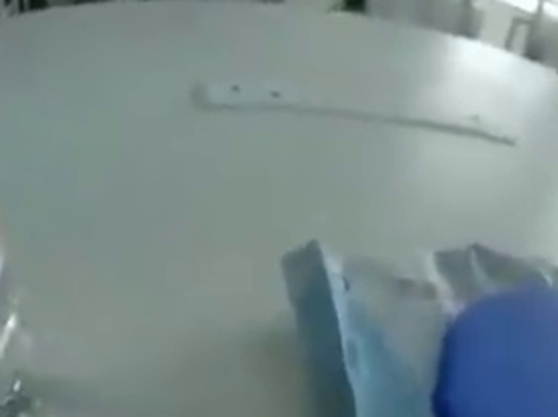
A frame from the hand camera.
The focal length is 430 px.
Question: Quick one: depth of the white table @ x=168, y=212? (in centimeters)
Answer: About 21.5 cm.

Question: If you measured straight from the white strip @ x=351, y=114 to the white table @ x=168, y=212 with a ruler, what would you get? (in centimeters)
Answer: About 19.5 cm.

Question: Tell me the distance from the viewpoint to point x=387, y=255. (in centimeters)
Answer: About 20.7 cm.

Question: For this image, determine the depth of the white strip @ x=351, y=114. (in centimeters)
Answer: About 35.2 cm.

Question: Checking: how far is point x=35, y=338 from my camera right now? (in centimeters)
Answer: About 14.5 cm.

